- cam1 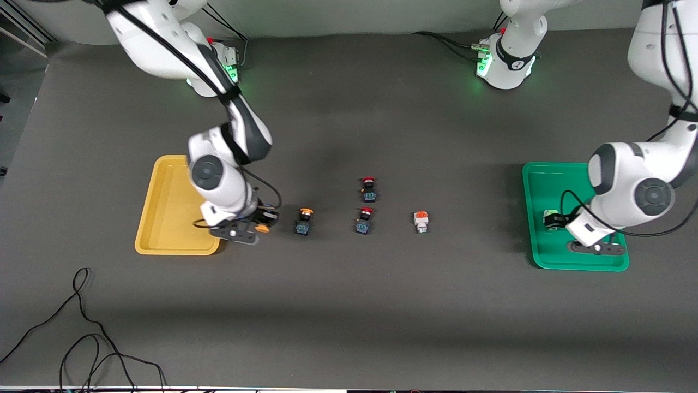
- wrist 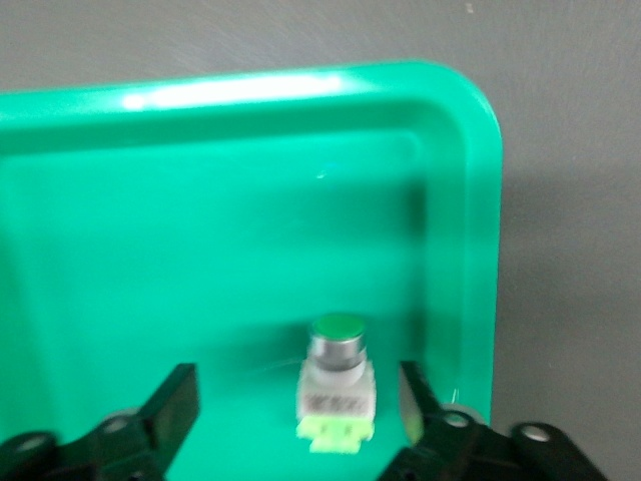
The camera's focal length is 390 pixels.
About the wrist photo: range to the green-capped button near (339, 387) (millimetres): 187
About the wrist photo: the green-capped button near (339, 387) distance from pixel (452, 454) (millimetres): 98
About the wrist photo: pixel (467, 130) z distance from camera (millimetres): 151
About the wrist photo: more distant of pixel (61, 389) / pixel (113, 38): pixel (61, 389)
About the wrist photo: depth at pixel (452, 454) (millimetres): 93
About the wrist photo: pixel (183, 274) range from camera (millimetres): 203
